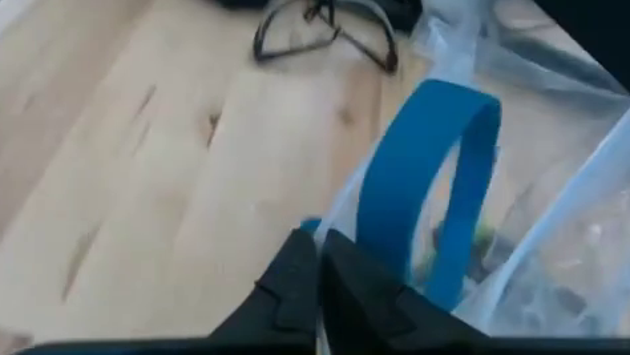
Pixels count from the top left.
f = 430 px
**Say which is nearer to the lens: pixel (368,105) or pixel (383,317).**
pixel (383,317)

**Which is at a greater distance from the camera, pixel (92,156) or pixel (363,104)?**
pixel (363,104)

**What distance is pixel (380,346) from the camera at?**
approximately 0.061 meters

**Find the distance between pixel (209,270) and the camera.**
approximately 0.252 meters

**Distance of pixel (536,49) from the lens?**
approximately 0.523 meters

**I'd like to know the distance between pixel (92,156) and pixel (363,104).**
approximately 0.228 meters

